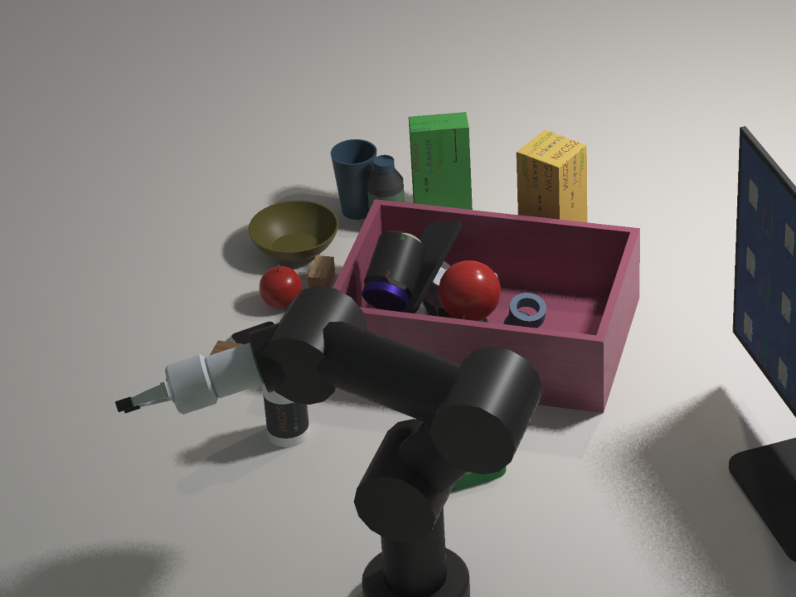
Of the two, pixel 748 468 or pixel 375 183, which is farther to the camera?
pixel 375 183

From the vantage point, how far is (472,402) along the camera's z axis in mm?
2778

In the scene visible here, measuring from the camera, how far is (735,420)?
3299 millimetres

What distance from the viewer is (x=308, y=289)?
10.034 ft

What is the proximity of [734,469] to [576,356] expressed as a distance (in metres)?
0.25

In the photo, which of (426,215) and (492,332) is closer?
(492,332)

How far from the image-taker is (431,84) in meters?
4.01

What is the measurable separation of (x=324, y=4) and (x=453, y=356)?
42.51 inches

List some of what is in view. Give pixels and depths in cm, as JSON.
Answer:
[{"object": "jar", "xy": [393, 270], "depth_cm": 336.2}, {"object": "cup", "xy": [353, 175], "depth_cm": 365.8}]

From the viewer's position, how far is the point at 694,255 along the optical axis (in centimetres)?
359.8

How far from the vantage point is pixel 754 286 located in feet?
10.52

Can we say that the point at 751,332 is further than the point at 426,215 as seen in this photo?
No

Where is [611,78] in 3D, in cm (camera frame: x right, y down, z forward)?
(34.0, -35.1, 399.4)

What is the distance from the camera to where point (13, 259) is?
367.8cm

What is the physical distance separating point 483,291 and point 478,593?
446 mm

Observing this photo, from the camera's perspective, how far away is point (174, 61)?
13.466ft

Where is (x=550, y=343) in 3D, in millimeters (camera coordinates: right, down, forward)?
(200, 59, 3279)

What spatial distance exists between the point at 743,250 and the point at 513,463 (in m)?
0.40
